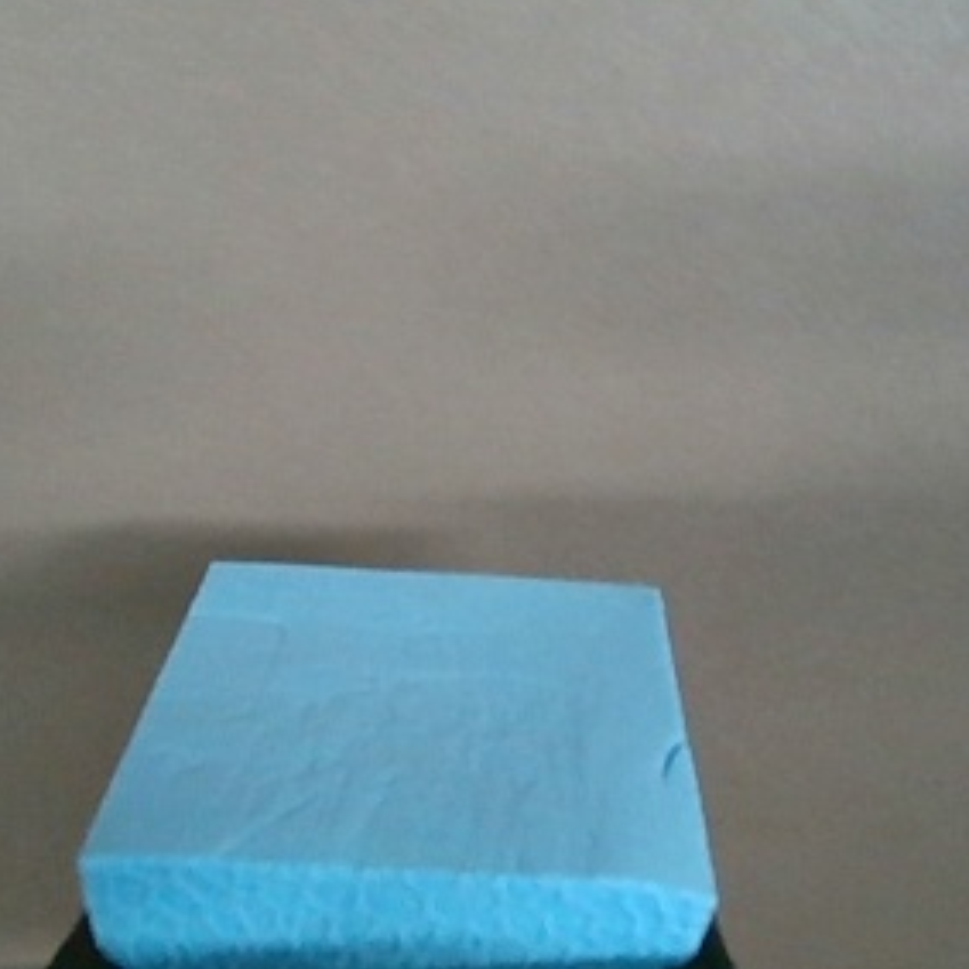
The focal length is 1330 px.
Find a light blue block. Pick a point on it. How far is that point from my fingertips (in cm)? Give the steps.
Where the fingertips would meet: pixel (410, 961), depth ≈ 16.4 cm
Light blue block: pixel (395, 864), depth ≈ 12.9 cm
Ahead = object depth − fingertip depth = 12.9 − 16.4 = -3.5 cm
Right of the fingertips ≈ 0.1 cm
Down from the fingertips ≈ -2.3 cm
Distance = √(ahead² + right² + down²) = √((-3.5)² + 0.1² + (-2.3)²) = 4.2 cm
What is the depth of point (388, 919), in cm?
13.0
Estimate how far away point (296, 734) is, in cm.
14.8
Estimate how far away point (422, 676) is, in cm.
16.1
